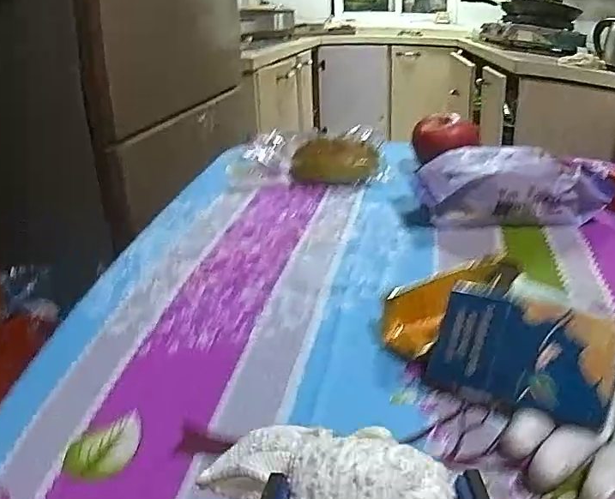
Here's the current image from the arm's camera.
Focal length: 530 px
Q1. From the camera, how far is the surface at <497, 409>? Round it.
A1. About 26 centimeters

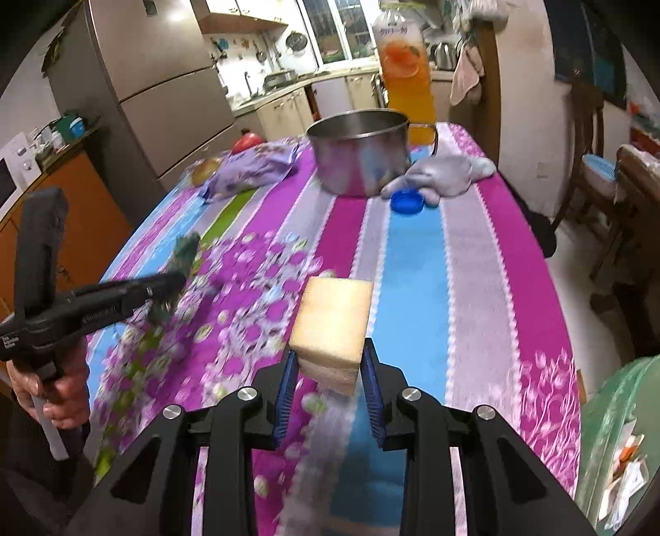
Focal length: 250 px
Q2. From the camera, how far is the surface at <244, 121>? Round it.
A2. About 140 centimeters

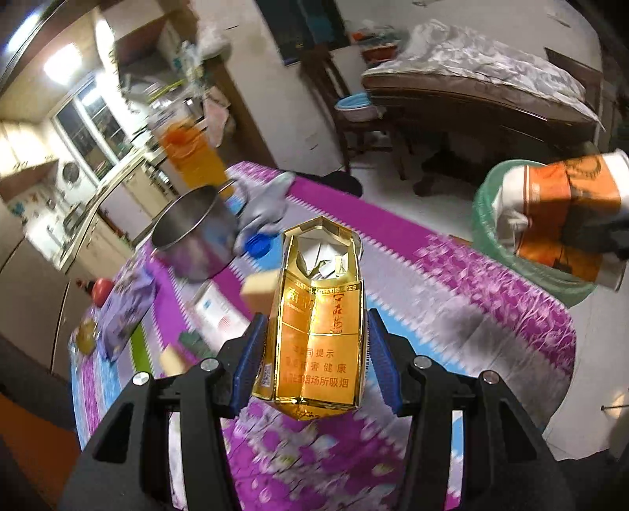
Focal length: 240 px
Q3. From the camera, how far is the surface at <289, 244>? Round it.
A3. About 13 centimeters

